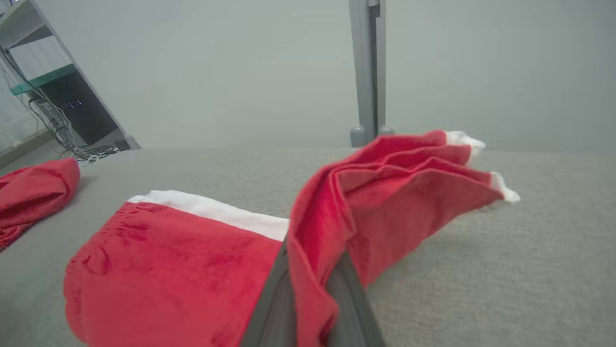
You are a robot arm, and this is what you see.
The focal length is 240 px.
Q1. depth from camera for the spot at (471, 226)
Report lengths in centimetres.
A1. around 18.7 cm

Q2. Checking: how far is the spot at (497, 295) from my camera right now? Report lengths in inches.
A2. around 5.6 in

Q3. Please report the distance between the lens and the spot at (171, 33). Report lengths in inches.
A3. around 26.3 in

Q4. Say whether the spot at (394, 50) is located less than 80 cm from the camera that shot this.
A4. yes

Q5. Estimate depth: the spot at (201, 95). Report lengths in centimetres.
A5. around 76.1 cm

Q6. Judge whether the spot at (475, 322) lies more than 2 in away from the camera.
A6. yes

